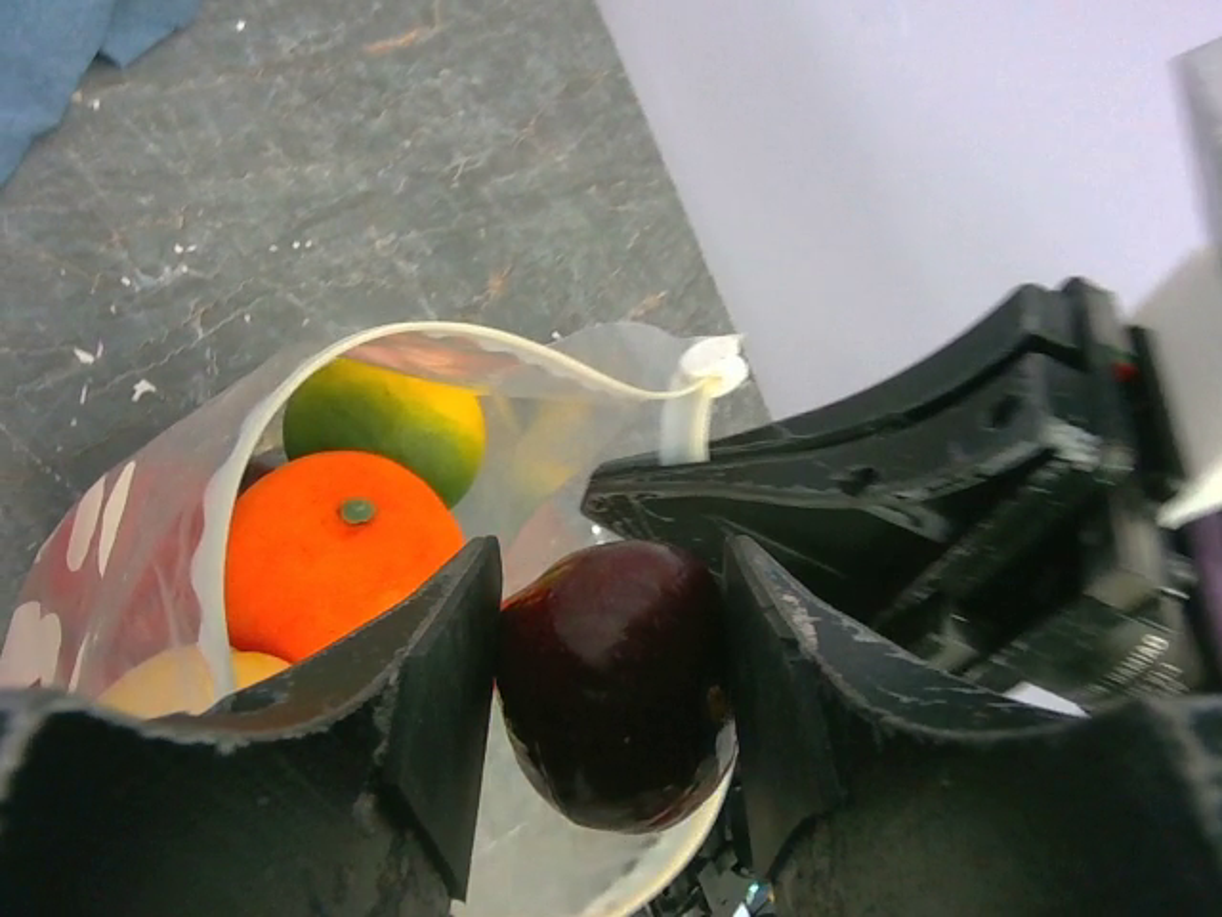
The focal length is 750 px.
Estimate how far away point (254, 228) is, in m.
0.389
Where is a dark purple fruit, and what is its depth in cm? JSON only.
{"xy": [617, 679], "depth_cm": 11.6}
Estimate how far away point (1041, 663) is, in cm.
15.1
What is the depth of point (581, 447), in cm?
24.7
